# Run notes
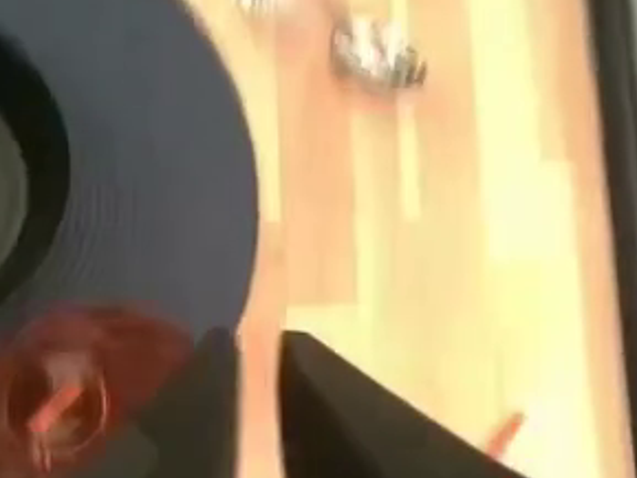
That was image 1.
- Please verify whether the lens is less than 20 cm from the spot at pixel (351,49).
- No.
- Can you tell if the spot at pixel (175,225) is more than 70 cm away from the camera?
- No.
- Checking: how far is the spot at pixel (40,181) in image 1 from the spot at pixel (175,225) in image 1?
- About 7.9 cm.
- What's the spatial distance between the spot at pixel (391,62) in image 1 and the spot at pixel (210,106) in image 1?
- About 13.4 cm.
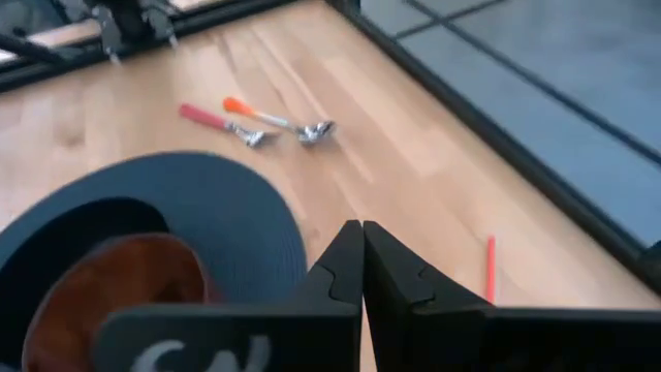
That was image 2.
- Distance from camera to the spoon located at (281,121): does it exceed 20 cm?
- Yes.
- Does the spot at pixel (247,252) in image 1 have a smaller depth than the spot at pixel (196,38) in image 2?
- Yes.
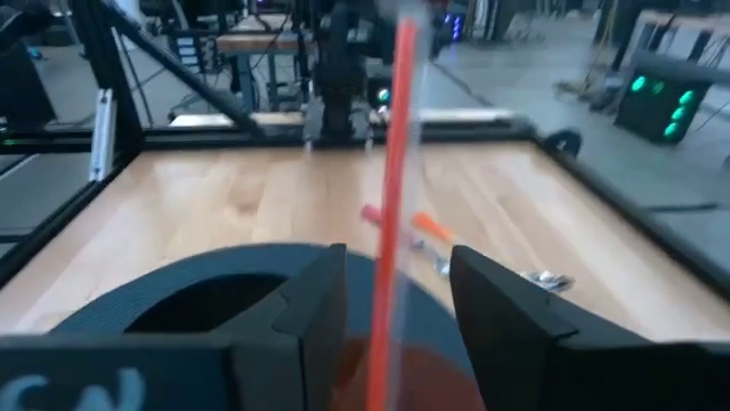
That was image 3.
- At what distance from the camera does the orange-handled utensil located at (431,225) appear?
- About 46.4 cm.
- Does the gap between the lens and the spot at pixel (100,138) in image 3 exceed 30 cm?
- Yes.
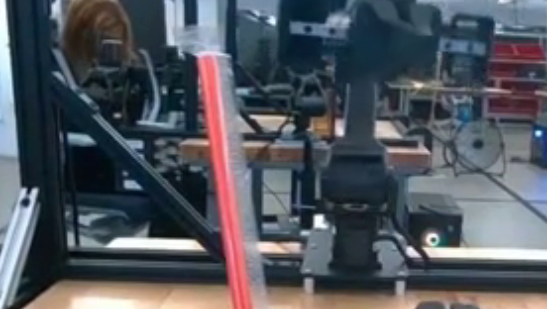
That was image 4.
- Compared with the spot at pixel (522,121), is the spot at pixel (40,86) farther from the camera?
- No.
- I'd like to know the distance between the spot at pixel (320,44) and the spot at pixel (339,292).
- About 30.9 cm.
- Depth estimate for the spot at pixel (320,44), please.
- About 54.3 cm.
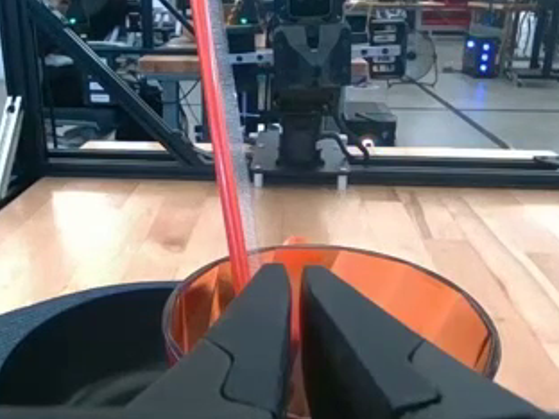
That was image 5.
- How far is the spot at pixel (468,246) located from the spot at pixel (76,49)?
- About 51.8 cm.
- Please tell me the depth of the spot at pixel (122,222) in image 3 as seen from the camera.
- About 45.9 cm.
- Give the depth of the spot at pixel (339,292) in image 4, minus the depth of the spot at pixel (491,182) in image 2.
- 32.1 cm.
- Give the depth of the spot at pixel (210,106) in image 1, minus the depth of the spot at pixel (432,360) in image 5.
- 35.8 cm.
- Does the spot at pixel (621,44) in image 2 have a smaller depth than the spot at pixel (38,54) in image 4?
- No.
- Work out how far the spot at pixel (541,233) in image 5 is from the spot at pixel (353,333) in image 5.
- About 61.3 cm.
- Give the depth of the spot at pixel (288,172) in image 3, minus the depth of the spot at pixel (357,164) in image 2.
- 15.4 cm.
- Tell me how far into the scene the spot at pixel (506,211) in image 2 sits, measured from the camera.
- About 38.1 cm.
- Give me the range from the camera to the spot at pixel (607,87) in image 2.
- About 200.9 cm.
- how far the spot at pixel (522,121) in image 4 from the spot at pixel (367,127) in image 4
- About 498.4 cm.
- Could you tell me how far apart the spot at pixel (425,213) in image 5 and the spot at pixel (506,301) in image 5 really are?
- About 18.5 cm.
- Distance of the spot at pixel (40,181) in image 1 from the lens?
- About 37.4 cm.
